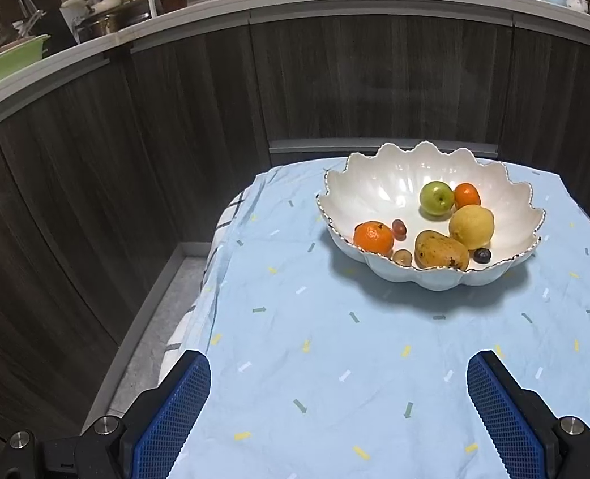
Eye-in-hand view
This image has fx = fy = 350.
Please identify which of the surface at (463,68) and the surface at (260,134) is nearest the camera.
The surface at (463,68)

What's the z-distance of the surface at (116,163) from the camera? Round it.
Roughly 33 in

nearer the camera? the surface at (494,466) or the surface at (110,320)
The surface at (494,466)

